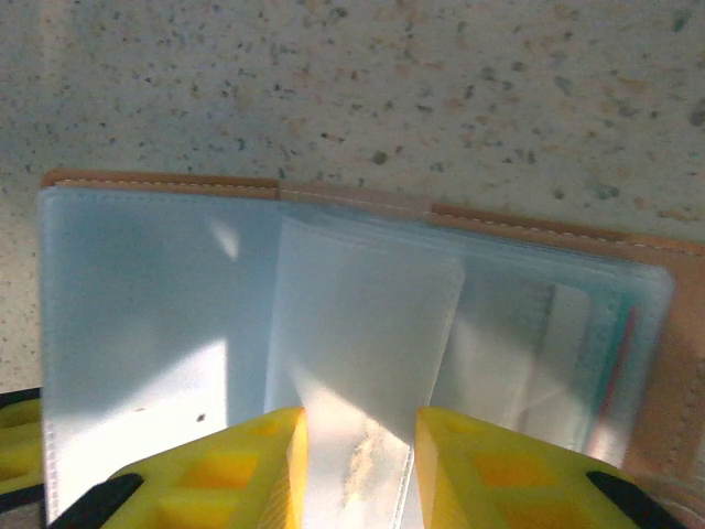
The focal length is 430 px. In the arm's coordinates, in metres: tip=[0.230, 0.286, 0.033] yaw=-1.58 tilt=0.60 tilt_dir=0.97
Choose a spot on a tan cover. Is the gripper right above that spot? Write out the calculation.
Tan cover: at (664, 443)
Going straight down, the gripper lands at: (394, 399)
Error right in the image: about 0.056 m
Error up in the image: about 0.003 m
Image right, in the arm's axes = (cos(yaw), sin(yaw)) = (cos(-1.58), sin(-1.58)) = (-0.009, -1.000)
Image up, in the arm's axes = (-sin(yaw), cos(yaw)) = (1.000, -0.009)
Move = error right * image right + error up * image up = 0.056 * (-0.009, -1.000) + 0.003 * (1.000, -0.009) = (0.002, -0.056) m
Goal = tip + move = (0.230, 0.286) + (0.002, -0.056) = (0.232, 0.230) m
Distance to move = sqrt(0.002^2 + (-0.056)^2) = 0.056 m
Lined up (within 0.02 m)? 0.056 >= 0.02, so no
